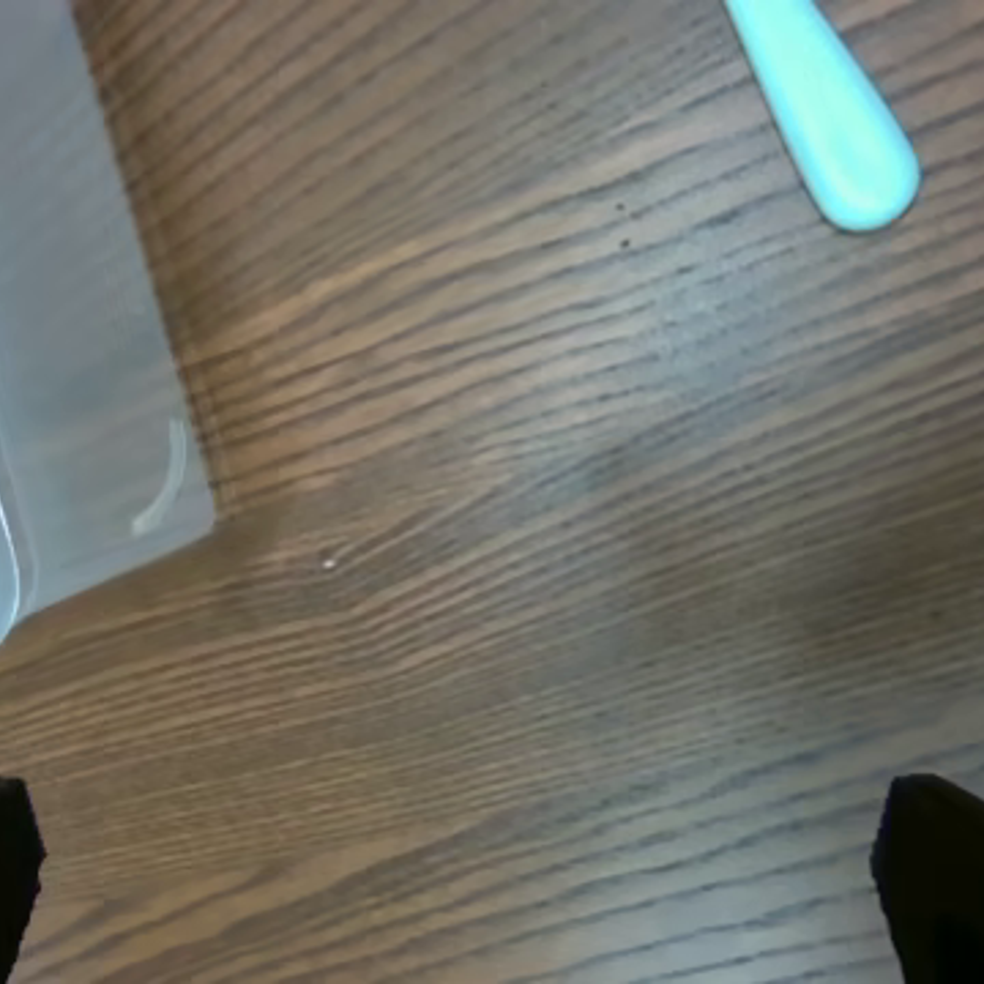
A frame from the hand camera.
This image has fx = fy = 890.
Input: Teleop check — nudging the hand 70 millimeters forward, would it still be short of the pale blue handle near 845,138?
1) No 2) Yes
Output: 2
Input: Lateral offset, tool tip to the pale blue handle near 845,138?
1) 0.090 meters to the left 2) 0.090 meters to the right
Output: 2
